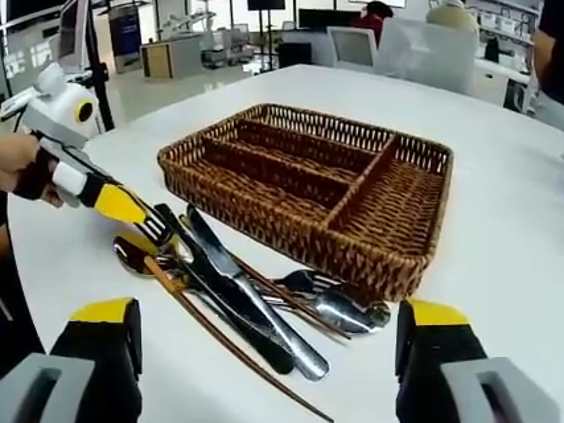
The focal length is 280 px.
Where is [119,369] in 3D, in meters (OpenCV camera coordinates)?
(-0.049, 0.052, 0.067)

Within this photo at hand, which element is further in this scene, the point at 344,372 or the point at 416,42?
the point at 416,42

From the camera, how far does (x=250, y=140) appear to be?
457 mm

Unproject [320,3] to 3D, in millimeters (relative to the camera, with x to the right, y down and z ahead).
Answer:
(799, -3873, 4165)

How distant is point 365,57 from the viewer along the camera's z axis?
172.8 centimetres

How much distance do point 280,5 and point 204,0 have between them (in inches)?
105.28

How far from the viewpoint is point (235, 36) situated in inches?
181.04

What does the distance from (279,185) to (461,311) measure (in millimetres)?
260

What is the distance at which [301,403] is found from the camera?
159 millimetres

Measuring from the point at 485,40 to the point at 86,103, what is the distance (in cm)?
464.0

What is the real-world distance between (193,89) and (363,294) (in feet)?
13.015

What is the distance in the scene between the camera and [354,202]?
0.298 m

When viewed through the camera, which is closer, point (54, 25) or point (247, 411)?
point (247, 411)

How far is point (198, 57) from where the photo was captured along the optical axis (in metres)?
4.254

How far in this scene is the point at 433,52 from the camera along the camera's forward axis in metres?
0.903

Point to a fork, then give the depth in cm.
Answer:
(222, 302), 22.9 cm

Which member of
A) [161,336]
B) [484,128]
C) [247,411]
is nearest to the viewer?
[247,411]

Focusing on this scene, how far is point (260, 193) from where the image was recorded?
352 millimetres
